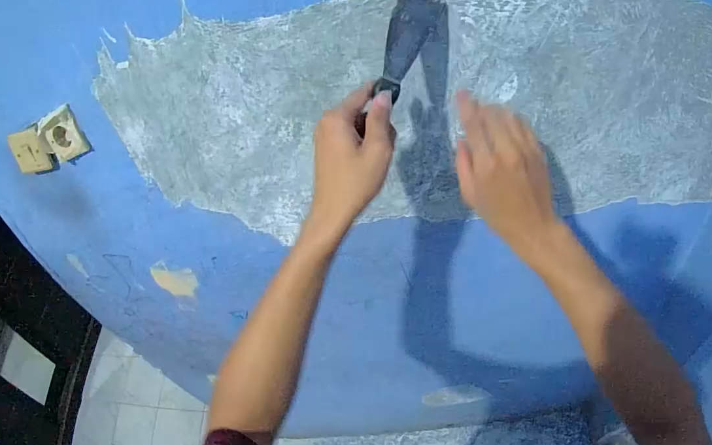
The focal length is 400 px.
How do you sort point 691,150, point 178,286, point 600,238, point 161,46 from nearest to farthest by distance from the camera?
point 161,46 → point 691,150 → point 600,238 → point 178,286

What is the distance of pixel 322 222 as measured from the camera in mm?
340

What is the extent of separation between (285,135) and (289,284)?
230mm

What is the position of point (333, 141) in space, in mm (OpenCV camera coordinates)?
(-19, -68, 334)

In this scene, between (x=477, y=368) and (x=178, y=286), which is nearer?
(x=178, y=286)

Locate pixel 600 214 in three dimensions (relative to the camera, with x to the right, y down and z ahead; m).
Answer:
(0.402, -0.017, 0.579)

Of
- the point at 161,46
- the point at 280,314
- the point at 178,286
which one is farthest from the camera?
the point at 178,286

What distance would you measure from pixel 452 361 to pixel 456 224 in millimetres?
494

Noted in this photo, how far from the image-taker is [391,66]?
1.180 ft

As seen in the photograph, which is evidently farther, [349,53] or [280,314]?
[349,53]

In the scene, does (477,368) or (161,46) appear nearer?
(161,46)

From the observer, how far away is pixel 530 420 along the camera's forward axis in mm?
1349

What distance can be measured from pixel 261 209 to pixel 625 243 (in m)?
0.625

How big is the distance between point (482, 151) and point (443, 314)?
0.514 meters

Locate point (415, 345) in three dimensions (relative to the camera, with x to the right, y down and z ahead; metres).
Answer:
(0.132, 0.281, 0.883)

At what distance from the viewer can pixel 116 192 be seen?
0.577 metres

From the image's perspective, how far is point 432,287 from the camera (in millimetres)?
721

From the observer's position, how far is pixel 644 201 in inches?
21.41

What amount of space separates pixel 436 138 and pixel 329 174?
0.213m

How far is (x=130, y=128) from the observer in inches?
19.37

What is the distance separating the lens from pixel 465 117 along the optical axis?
354 millimetres

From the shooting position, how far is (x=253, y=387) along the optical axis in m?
0.338

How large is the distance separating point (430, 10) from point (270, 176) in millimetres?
308
